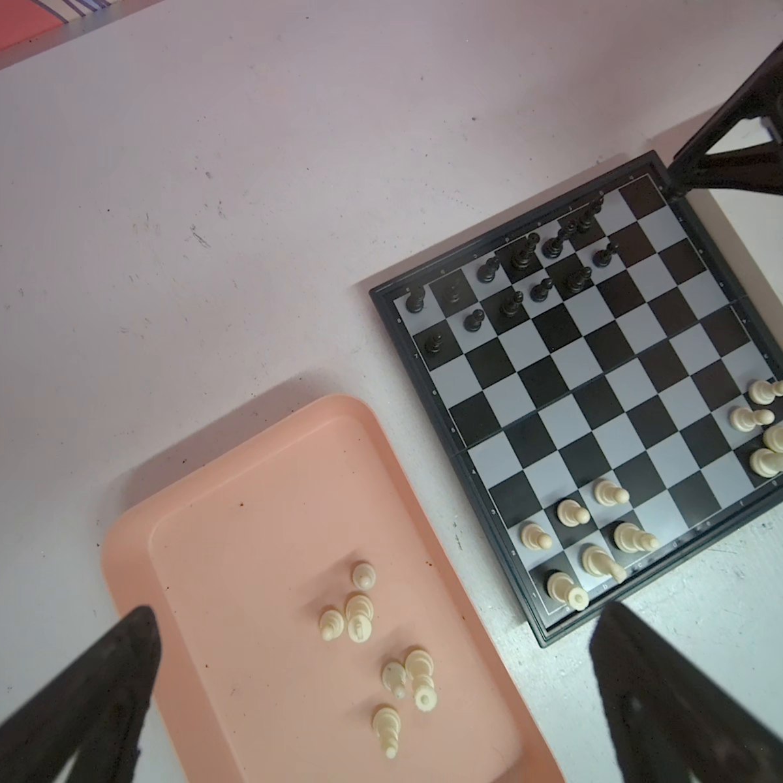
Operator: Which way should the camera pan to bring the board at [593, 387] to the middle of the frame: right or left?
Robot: Right.
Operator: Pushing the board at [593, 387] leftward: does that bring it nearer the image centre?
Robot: Yes.
